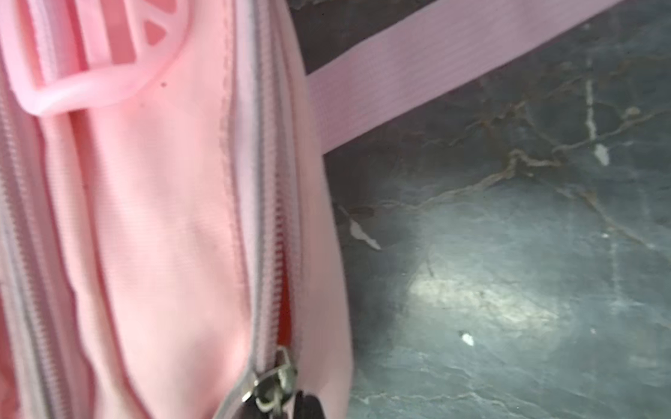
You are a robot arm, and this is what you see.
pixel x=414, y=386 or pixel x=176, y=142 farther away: Pixel x=414, y=386.
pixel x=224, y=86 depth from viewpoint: 8.1 cm.
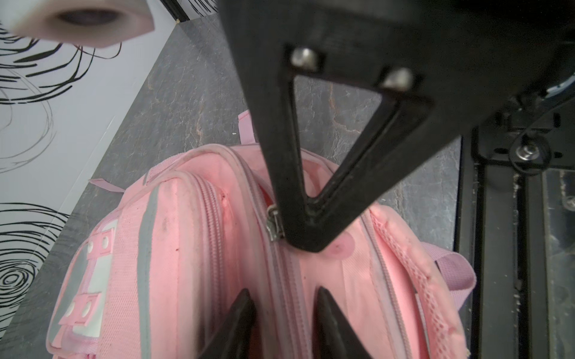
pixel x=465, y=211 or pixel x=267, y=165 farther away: Pixel x=465, y=211.
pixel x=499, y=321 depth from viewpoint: 16.9 cm.
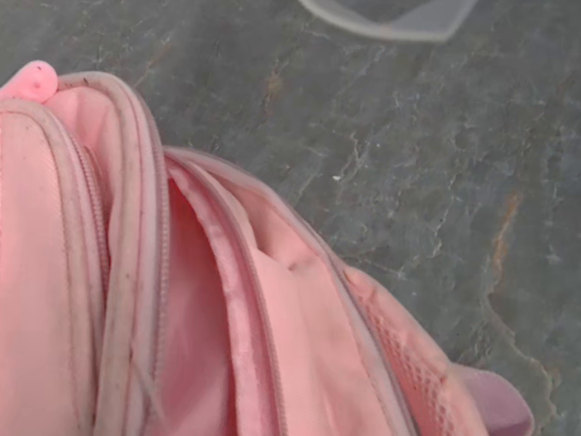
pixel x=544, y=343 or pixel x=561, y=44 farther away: Pixel x=561, y=44.
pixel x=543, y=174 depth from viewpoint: 37.9 cm.
